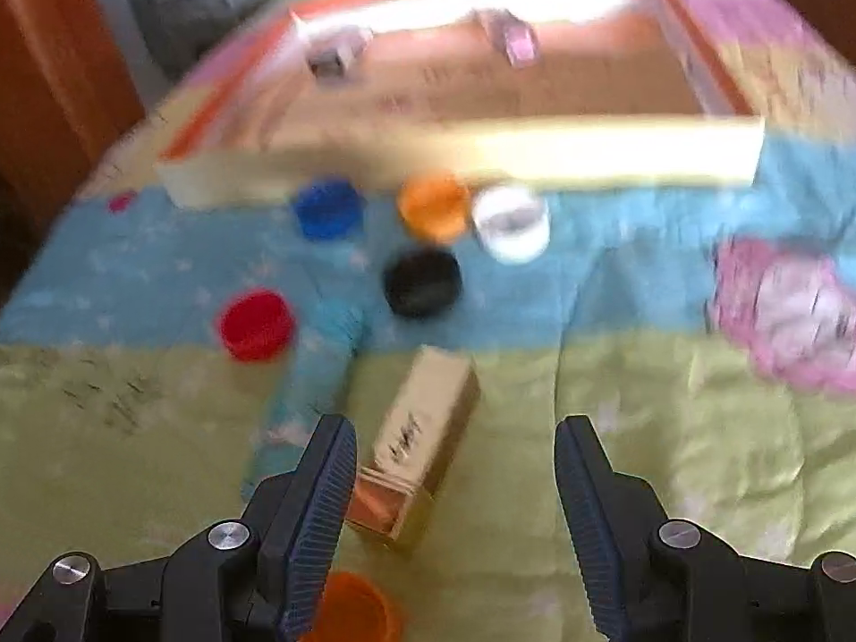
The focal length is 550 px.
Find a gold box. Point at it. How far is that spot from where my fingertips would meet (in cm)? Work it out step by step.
Where the fingertips would meet: at (464, 439), depth ≈ 12.9 cm
Gold box: at (417, 443), depth ≈ 15.2 cm
Ahead = object depth - fingertip depth = 15.2 - 12.9 = 2.3 cm
Right of the fingertips ≈ -1.3 cm
Down from the fingertips ≈ 0.8 cm
Straight-line distance = sqrt(ahead^2 + right^2 + down^2) = sqrt(2.3^2 + (-1.3)^2 + 0.8^2) = 2.8 cm
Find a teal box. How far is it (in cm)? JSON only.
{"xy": [308, 388], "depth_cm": 17.9}
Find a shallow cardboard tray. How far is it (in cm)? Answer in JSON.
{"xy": [470, 156], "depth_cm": 23.7}
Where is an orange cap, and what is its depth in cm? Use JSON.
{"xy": [348, 621], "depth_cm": 12.7}
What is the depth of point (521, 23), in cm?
32.3
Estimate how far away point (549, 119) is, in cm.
27.9
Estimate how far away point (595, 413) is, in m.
0.167
